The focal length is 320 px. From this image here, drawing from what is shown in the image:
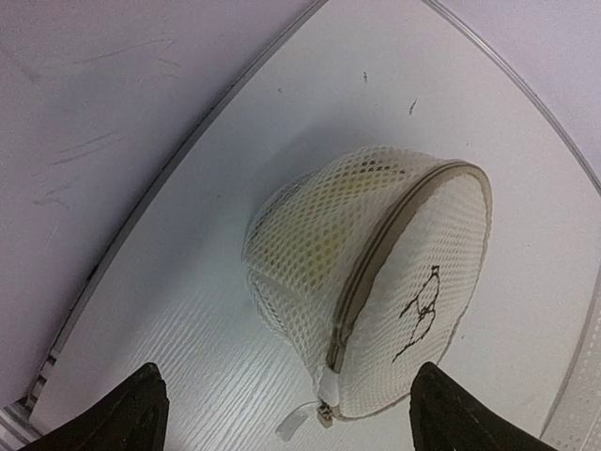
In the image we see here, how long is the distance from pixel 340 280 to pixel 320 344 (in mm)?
31

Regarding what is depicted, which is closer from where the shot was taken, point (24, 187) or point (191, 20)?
point (24, 187)

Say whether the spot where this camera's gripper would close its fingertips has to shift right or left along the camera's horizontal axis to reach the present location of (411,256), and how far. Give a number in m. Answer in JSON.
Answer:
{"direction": "right", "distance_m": 0.053}

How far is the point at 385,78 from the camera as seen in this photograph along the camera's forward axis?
1.055 feet

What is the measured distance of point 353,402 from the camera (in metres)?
0.14

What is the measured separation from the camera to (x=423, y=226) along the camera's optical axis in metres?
0.13

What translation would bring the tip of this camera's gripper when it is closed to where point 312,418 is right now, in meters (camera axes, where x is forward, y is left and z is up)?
(0.170, -0.019, -0.134)

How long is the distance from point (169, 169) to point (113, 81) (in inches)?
5.07

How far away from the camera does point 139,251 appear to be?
254 millimetres

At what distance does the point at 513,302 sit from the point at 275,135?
0.34 m

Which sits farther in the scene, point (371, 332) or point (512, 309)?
point (512, 309)

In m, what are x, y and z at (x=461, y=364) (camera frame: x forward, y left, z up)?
(0.299, -0.188, -0.160)

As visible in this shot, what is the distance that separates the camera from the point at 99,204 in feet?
0.68

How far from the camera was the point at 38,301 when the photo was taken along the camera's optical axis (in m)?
0.19

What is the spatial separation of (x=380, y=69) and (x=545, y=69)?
31.7 cm

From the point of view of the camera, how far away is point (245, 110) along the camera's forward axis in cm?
28.6

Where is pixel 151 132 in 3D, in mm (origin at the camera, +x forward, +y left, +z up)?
(219, 106, 66)

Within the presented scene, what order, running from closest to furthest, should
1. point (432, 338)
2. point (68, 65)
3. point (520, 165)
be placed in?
point (68, 65) → point (432, 338) → point (520, 165)

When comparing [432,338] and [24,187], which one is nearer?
[24,187]

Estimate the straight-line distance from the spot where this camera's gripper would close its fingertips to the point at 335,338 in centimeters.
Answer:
3.4

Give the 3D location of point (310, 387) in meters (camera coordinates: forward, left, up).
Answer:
(0.266, -0.016, -0.152)

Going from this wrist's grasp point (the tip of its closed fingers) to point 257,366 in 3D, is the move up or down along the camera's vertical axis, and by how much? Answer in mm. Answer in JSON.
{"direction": "down", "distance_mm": 75}

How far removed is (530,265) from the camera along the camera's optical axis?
336mm

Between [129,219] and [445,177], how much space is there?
24.5 cm

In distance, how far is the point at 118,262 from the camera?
0.25 m

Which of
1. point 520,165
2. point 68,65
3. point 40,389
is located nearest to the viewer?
point 68,65

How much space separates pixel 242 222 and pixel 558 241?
436 millimetres
